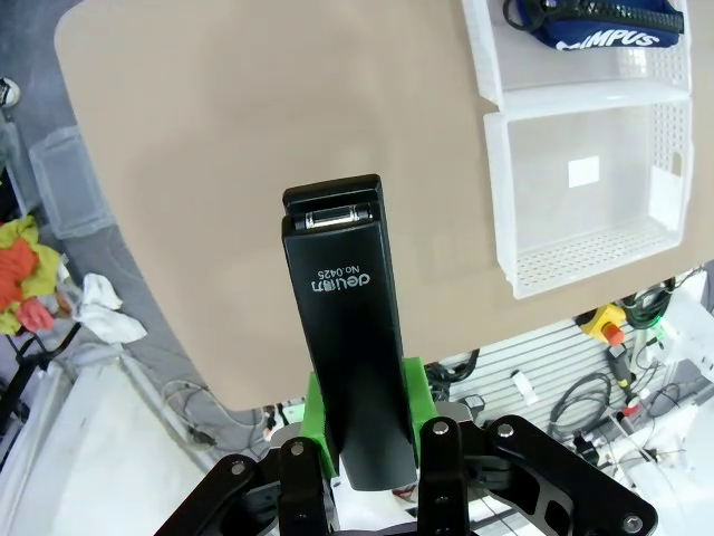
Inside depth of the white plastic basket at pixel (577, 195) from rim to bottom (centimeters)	7
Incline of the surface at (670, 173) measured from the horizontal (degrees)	84
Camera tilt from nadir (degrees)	29
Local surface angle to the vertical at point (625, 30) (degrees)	20
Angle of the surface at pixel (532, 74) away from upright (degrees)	90
